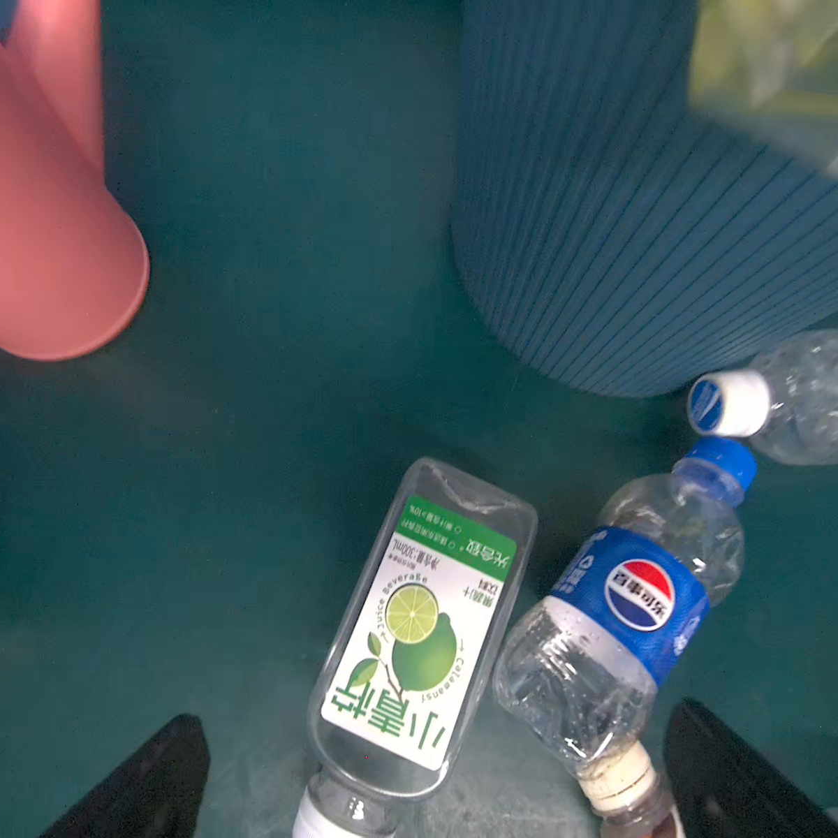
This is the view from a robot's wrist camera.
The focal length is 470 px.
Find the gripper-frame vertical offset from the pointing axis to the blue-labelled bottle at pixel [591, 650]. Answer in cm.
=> 6.3 centimeters down
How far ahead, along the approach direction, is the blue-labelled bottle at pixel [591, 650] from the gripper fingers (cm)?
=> 7.4 centimeters
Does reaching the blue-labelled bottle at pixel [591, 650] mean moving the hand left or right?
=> Right
